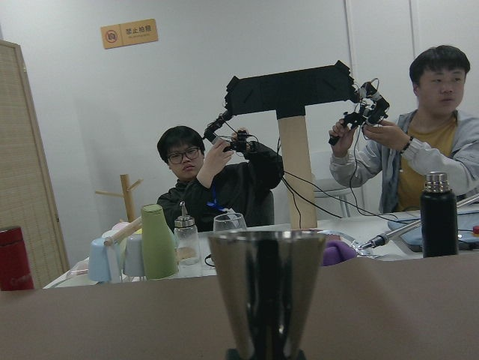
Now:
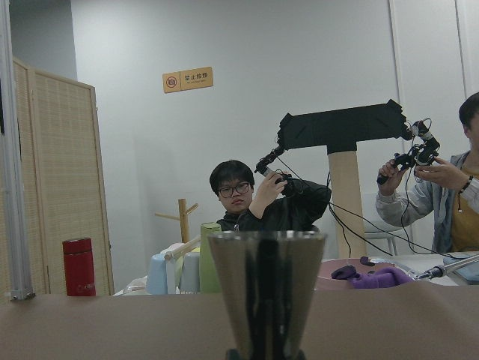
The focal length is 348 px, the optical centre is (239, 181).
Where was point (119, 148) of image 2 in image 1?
[59, 111]
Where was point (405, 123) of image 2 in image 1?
[353, 85]
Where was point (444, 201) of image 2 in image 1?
[392, 160]
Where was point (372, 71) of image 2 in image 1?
[324, 25]
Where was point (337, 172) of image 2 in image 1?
[287, 138]
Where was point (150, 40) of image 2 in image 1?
out of view
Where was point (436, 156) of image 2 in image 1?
[385, 117]
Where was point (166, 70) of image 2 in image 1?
[104, 23]
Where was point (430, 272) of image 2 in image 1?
[373, 242]
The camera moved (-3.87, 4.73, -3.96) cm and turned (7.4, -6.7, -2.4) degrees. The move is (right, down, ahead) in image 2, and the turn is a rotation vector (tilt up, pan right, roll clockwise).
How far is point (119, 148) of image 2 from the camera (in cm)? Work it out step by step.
In image 1: (59, 111)
Lens distortion: small
Corrected for the turn = (59, 111) rotated by (-7.4, 6.7, 2.4) degrees = (112, 153)
Shift in x = 112 - 119 = -7 px, too small to triangulate
Depth by eye ≈ 277.6 cm
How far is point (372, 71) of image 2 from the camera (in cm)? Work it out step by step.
In image 1: (324, 25)
Lens distortion: small
Corrected for the turn = (324, 25) rotated by (-7.4, 6.7, 2.4) degrees = (369, 76)
Shift in y = 76 - 71 = 5 px, too small to triangulate
Depth by eye ≈ 245.2 cm
